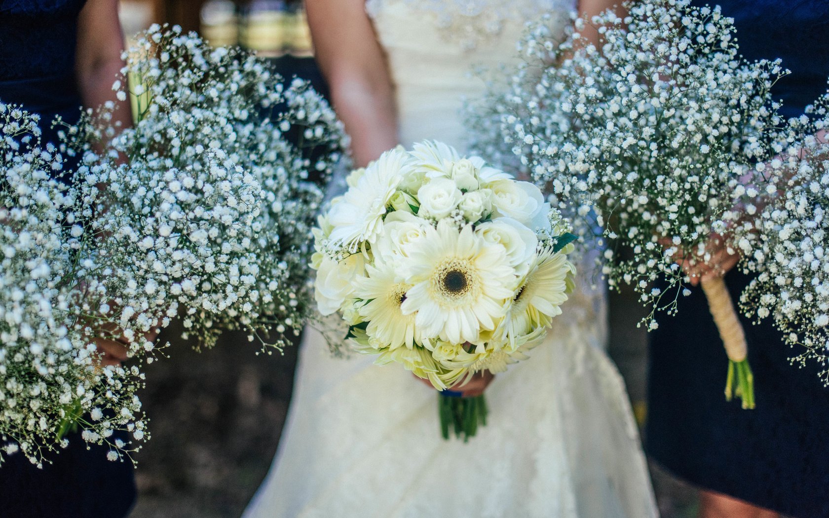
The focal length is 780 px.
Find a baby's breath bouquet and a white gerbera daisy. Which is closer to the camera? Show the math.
Baby's breath bouquet: at (209, 190), depth ≈ 77.0 cm
White gerbera daisy: at (458, 284), depth ≈ 69.7 cm
Depths: 69.7 < 77.0
Answer: white gerbera daisy
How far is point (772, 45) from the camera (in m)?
0.86
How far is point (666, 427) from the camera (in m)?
1.12
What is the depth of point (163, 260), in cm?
74.4
